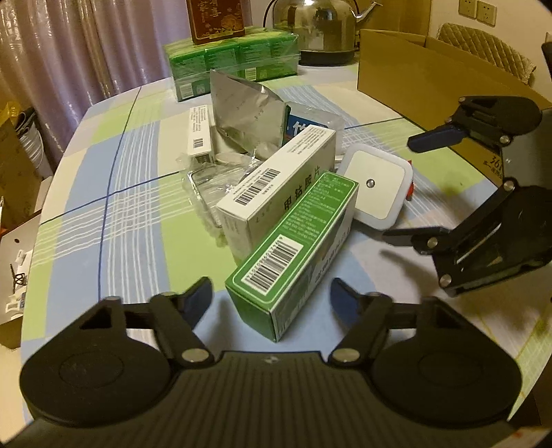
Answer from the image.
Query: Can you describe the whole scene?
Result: A table with a striped or checked cloth holds a pile of boxes and clear packaging in the middle, with a black gripper reaching in from the bottom and right. Behind the pile are a green and clear container, a shiny pot and a large brown cardboard box. Chairs stand around the table.
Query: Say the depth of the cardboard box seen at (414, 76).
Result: ~11.9 inches.
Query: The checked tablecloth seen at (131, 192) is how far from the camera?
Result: ~10.8 inches.
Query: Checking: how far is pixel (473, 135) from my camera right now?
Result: ~5.7 inches.
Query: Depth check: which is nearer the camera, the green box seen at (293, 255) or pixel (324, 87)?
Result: The green box seen at (293, 255).
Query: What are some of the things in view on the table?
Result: Boxes, clear plastic packaging, a kettle or pot, a tablecloth
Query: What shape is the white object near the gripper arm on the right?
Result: A flat square with rounded corners
